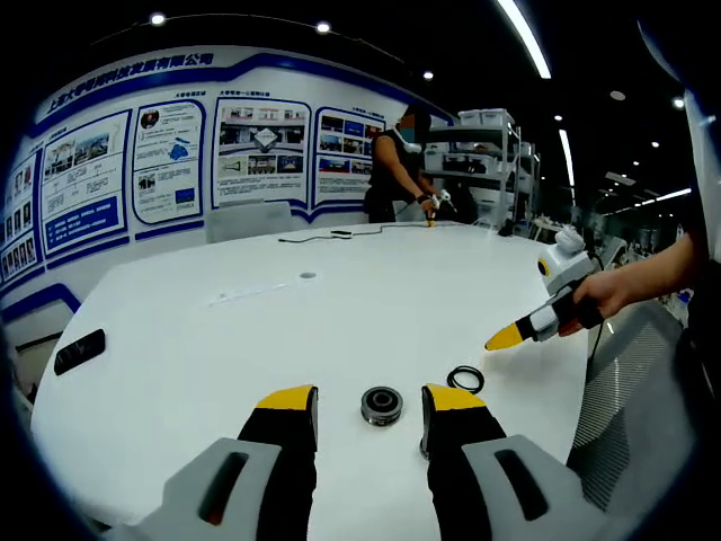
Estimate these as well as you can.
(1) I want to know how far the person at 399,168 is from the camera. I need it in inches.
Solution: 54.5 inches
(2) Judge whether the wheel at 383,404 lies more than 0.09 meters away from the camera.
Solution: yep
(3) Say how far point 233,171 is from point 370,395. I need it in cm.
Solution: 214.1 centimeters
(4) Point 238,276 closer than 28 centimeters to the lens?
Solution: nope
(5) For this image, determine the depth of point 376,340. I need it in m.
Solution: 0.340 meters
